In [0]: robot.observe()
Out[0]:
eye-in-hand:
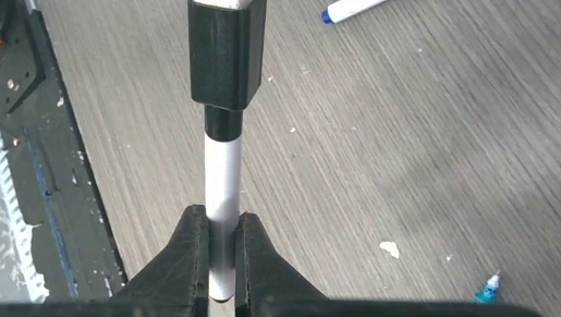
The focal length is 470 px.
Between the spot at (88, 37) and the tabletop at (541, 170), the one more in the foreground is the tabletop at (541, 170).
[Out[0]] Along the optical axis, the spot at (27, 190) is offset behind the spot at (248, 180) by thirteen centimetres.
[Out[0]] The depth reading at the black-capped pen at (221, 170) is eleven centimetres.
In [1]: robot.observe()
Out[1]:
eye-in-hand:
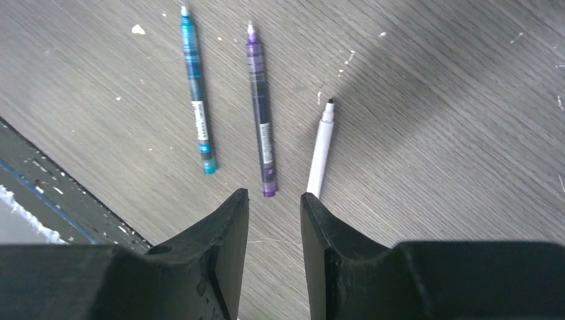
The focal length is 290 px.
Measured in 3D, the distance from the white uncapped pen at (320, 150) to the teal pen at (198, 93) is ten centimetres.
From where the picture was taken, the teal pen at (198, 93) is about twenty-one centimetres away.
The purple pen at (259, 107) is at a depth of nineteen centimetres.
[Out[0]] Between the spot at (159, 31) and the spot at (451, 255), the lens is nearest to the spot at (451, 255).
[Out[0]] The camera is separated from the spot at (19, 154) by forty-two centimetres.
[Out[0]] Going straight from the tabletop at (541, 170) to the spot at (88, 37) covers thirty-three centimetres.
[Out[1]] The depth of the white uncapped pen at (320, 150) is nineteen centimetres.
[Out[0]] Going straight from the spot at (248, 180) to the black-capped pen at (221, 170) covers seventeen centimetres.
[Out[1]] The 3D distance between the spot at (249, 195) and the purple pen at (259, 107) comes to eight centimetres.
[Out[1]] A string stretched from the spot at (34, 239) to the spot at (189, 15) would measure thirty-nine centimetres.
